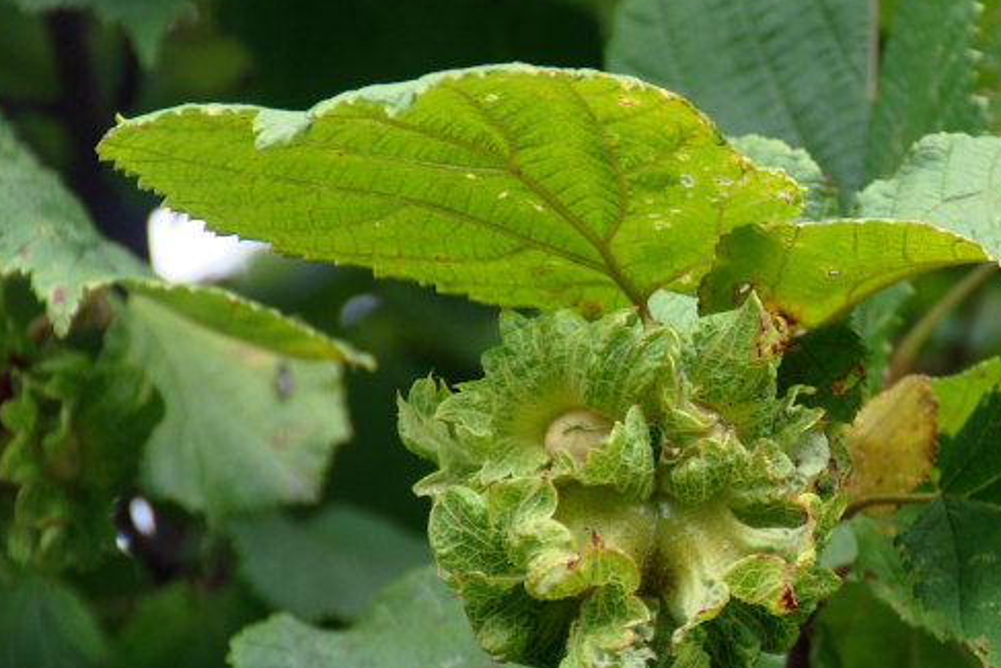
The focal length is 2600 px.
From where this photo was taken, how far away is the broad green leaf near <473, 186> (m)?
0.292
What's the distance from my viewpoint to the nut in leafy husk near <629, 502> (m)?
0.282
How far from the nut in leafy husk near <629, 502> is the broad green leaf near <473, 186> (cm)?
4.1
